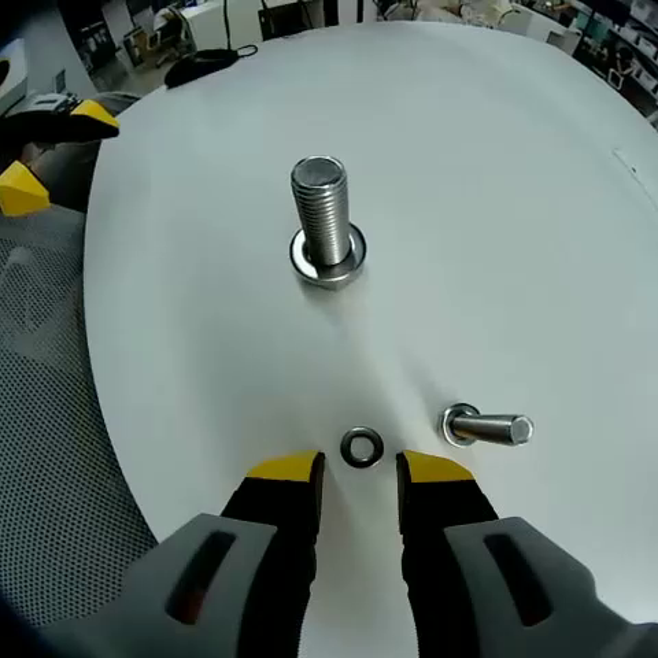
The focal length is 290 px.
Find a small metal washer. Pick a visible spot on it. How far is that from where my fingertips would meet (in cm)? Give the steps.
Where the fingertips would meet: at (371, 445), depth ≈ 12.8 cm
Small metal washer: at (361, 432), depth ≈ 12.8 cm
Ahead = object depth - fingertip depth = 12.8 - 12.8 = 0.0 cm
Right of the fingertips ≈ -0.5 cm
Down from the fingertips ≈ -0.7 cm
Total distance = sqrt(ahead^2 + right^2 + down^2) = sqrt(0.0^2 + (-0.5)^2 + (-0.7)^2) = 0.9 cm
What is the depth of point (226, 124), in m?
0.198
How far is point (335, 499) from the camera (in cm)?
11.9
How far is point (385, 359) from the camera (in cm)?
13.7
